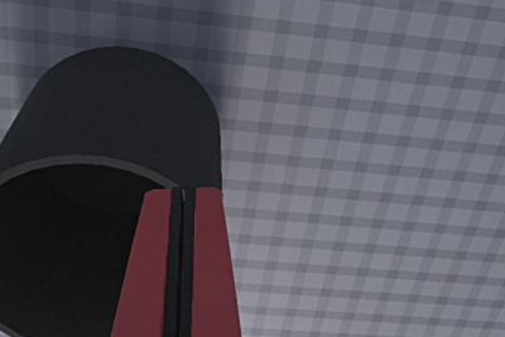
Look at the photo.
**From the tips of the fingers, how far is it to the mug, in centimeters? Format: JSON**
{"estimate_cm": 13.6}

